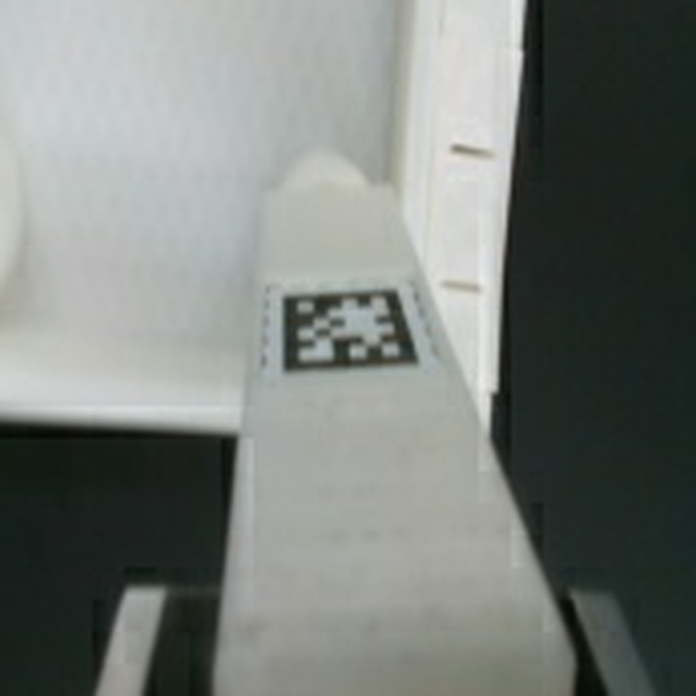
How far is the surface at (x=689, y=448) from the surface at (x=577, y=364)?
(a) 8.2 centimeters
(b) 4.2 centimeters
b
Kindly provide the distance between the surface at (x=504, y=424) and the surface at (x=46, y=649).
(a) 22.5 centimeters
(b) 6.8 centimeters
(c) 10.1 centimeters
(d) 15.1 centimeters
d
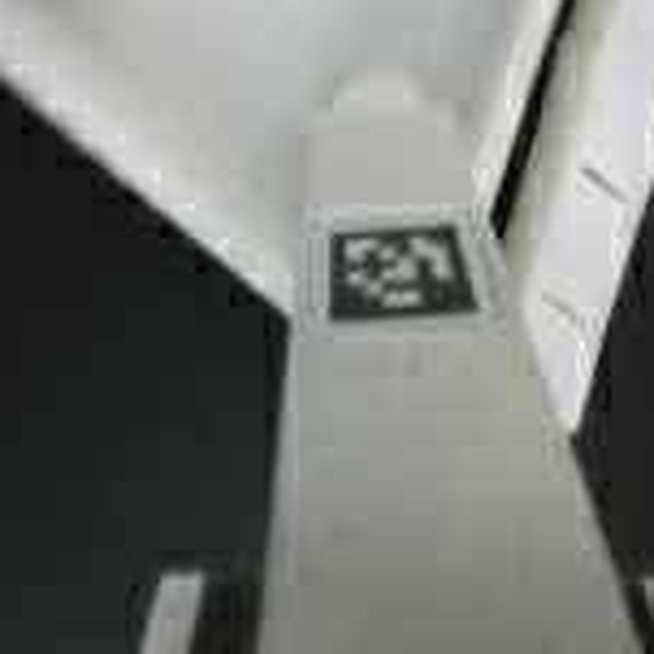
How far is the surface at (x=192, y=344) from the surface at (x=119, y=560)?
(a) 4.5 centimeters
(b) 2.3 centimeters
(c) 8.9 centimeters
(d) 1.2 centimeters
a
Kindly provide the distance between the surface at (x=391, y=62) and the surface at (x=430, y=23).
1.2 centimeters
